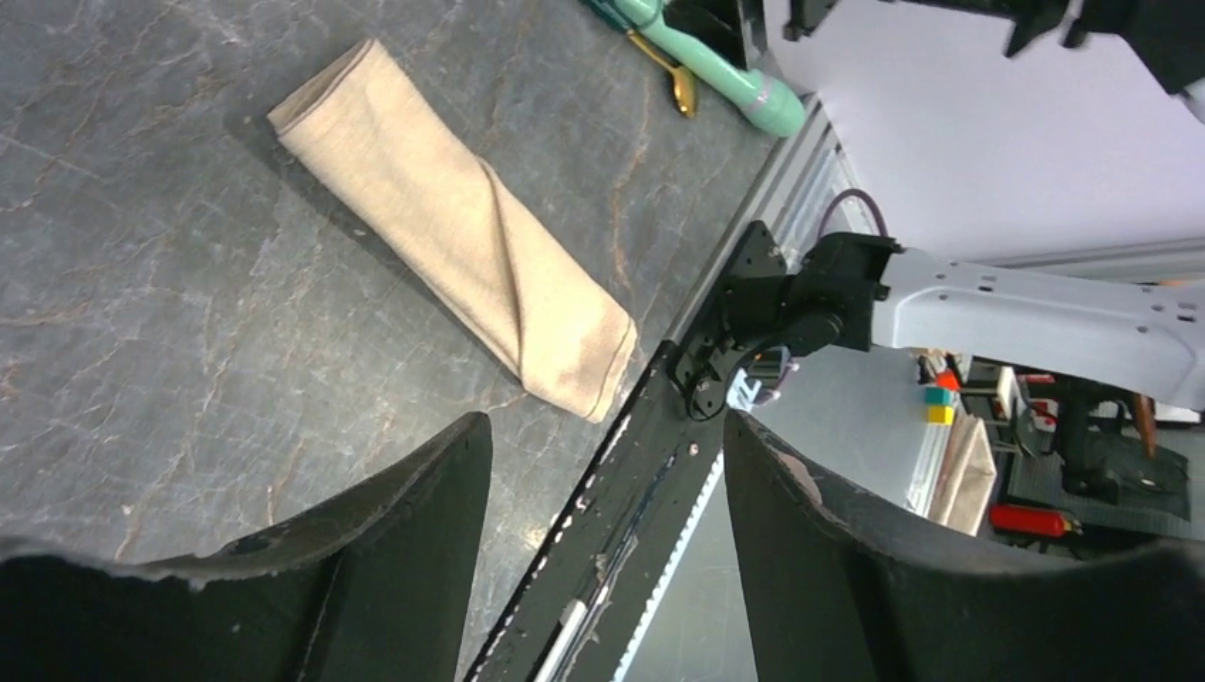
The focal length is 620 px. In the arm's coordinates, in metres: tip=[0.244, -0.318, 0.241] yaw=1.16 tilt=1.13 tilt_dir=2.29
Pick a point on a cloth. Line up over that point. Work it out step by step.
Cloth: pixel (357, 124)
Where the gripper would land: (311, 405)
Gap right in the image ~ 0.006 m
Gap up in the image ~ 0.141 m
Image right, in the arm's axes = (cos(yaw), sin(yaw)) = (cos(1.16), sin(1.16)) = (0.399, 0.917)
Image up, in the arm's axes = (-sin(yaw), cos(yaw)) = (-0.917, 0.399)
Move = gap right * image right + gap up * image up = 0.006 * (0.399, 0.917) + 0.141 * (-0.917, 0.399) = (-0.127, 0.062) m
New position = tip + move = (0.244, -0.318) + (-0.127, 0.062) = (0.117, -0.256) m
Length of the move = sqrt((-0.127)**2 + 0.062**2) = 0.141 m
Lined up already (within 0.02 m)? 0.141 >= 0.02, so no
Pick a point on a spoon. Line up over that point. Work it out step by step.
Spoon: pixel (684, 78)
Where the gripper would land: (311, 405)
Gap right in the image ~ 0.283 m
Gap up in the image ~ 0.269 m
Image right, in the arm's axes = (cos(yaw), sin(yaw)) = (cos(1.16), sin(1.16)) = (0.399, 0.917)
Image up, in the arm's axes = (-sin(yaw), cos(yaw)) = (-0.917, 0.399)
Move = gap right * image right + gap up * image up = 0.283 * (0.399, 0.917) + 0.269 * (-0.917, 0.399) = (-0.134, 0.367) m
New position = tip + move = (0.244, -0.318) + (-0.134, 0.367) = (0.110, 0.049) m
Length of the move = sqrt((-0.134)**2 + 0.367**2) = 0.391 m
Lined up already (within 0.02 m)? 0.391 >= 0.02, so no
